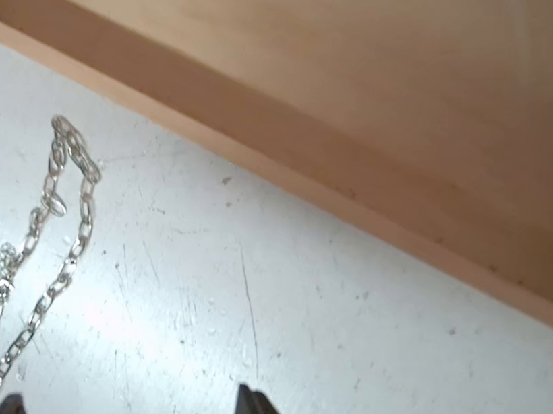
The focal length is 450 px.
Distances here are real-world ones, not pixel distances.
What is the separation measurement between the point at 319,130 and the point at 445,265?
0.062m

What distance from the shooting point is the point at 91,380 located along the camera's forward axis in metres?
0.201

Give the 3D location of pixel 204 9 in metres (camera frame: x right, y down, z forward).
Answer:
(-0.030, -0.077, 0.182)

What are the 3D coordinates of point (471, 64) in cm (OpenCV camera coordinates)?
(6.9, -5.2, 19.8)

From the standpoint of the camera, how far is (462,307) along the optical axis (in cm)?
21.3

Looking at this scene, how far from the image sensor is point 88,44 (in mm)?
178

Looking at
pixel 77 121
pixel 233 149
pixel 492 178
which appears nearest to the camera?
pixel 233 149

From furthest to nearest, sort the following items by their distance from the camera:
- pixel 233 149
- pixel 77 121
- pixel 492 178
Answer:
pixel 492 178, pixel 77 121, pixel 233 149

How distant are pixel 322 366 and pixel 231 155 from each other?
100mm

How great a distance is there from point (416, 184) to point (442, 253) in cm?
4.0

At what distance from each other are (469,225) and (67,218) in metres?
0.163

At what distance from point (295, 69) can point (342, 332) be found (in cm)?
10.3

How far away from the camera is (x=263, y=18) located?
0.610 feet

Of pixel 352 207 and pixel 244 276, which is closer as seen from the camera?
pixel 352 207

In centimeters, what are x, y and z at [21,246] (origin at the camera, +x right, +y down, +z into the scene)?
(-11.6, 1.8, 18.8)

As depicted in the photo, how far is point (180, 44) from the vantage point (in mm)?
183

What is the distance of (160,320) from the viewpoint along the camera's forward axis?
20.1cm

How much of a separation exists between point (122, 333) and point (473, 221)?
14.9cm

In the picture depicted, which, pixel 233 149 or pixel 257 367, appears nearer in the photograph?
pixel 233 149

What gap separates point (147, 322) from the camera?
7.87 inches

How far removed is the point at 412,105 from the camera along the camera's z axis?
0.198 meters

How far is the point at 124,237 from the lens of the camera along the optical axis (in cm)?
19.4

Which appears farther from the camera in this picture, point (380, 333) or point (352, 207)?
point (380, 333)
